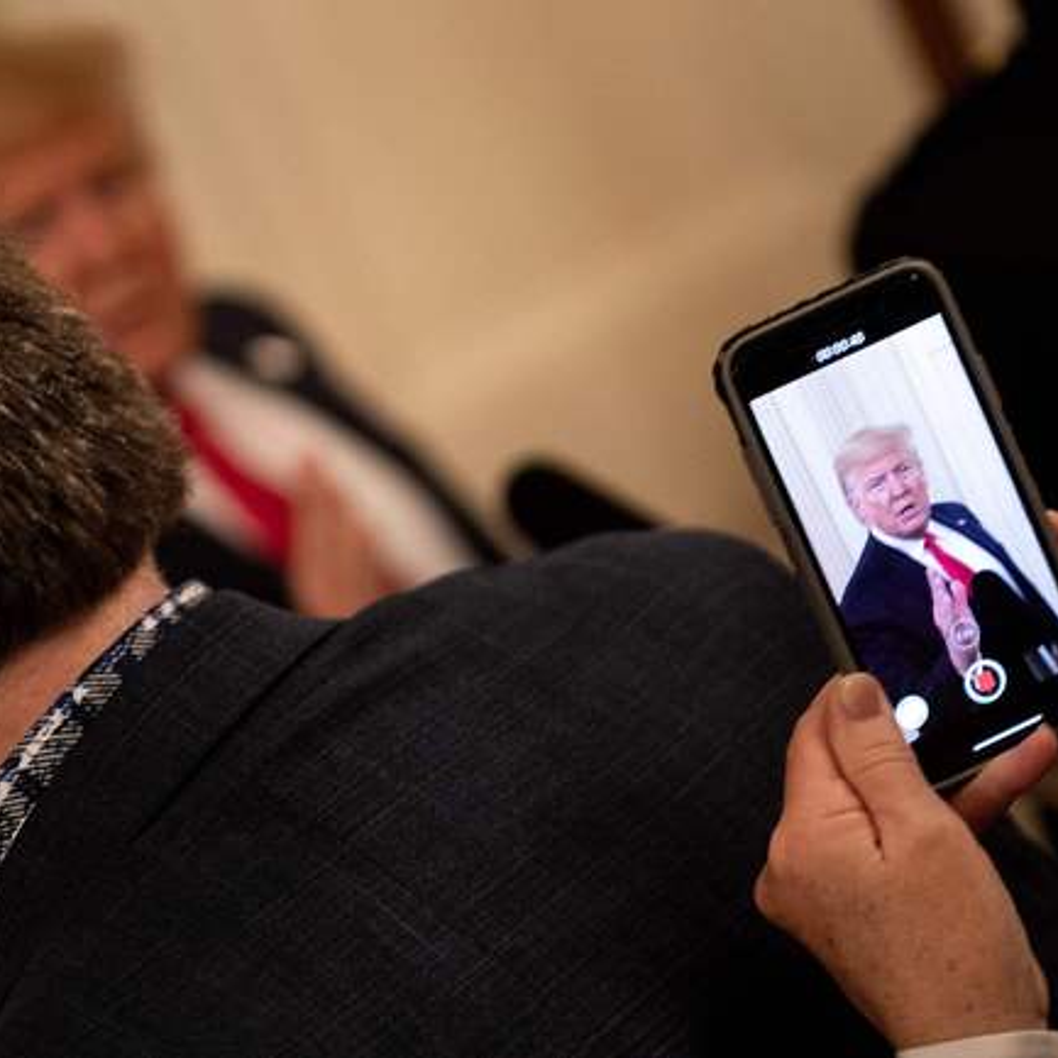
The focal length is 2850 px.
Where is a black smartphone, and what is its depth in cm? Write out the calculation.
Position in the image: (912, 514)
Edge pixels: (809, 299), (1020, 739)
Size in the image = sqrt((1020 - 809)^2 + (739 - 299)^2) = 488 px
True size ≈ 14.5 cm
Depth = focal length * true size / size in the image = 2850 * 14.5 / 488 = 84.7 cm
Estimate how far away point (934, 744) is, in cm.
85.1
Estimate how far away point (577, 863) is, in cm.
84.6
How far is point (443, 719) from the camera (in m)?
0.87
